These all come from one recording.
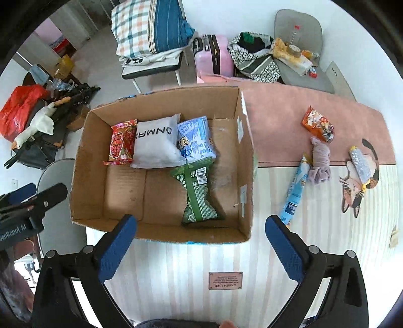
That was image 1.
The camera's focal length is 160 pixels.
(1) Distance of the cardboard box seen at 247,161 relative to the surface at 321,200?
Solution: 0.225 metres
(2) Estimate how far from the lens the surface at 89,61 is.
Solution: 1.596 metres
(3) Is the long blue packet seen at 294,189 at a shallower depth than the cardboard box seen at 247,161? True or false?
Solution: False
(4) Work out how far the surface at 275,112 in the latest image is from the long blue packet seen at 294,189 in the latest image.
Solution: 0.184 metres
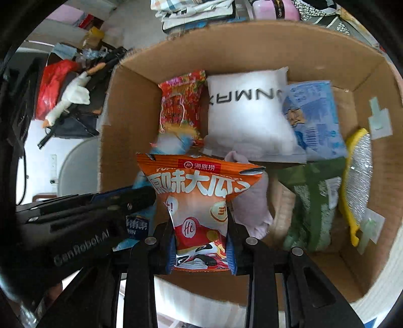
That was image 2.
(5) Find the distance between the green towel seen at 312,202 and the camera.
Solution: 0.111 metres
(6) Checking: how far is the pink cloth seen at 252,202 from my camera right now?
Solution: 0.153 metres
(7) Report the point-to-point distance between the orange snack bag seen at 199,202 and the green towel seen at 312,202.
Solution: 0.104 metres
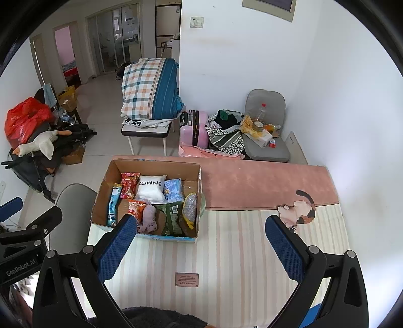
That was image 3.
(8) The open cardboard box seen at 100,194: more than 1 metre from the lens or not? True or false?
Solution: False
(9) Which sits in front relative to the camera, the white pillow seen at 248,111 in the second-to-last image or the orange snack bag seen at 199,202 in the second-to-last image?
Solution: The orange snack bag
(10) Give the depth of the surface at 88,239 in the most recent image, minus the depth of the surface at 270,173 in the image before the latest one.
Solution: 0.235 metres
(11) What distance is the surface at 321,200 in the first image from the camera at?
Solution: 0.268 metres
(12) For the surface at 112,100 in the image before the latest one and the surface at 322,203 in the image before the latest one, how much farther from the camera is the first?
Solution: 0.051 metres
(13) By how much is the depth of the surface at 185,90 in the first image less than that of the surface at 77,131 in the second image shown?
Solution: 0.944 metres
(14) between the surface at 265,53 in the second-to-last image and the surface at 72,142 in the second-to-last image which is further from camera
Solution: The surface at 72,142 in the second-to-last image
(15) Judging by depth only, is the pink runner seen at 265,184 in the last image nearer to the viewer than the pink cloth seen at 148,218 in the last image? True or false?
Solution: False
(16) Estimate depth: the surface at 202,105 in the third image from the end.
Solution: 0.280 metres
